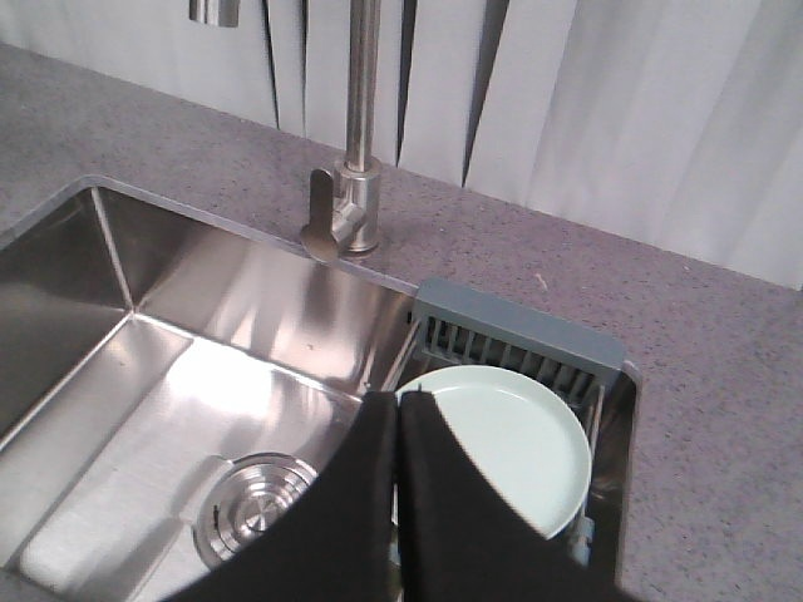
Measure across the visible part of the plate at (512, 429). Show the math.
Physical span ≈ 16.2 cm
Endpoints: (451, 368), (583, 500)
Span in the image = sqrt((583 - 451)^2 + (500 - 368)^2) = 187 px
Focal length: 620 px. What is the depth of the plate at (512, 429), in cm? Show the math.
Depth = focal length * physical span / span in the image = 620 * 16.2 / 187 = 53.7 cm
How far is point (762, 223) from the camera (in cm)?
61.5
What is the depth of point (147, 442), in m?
0.672
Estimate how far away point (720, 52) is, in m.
0.526
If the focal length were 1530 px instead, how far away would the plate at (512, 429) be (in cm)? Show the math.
Depth = focal length * physical span / span in the image = 1530 * 16.2 / 187 = 132.5 cm
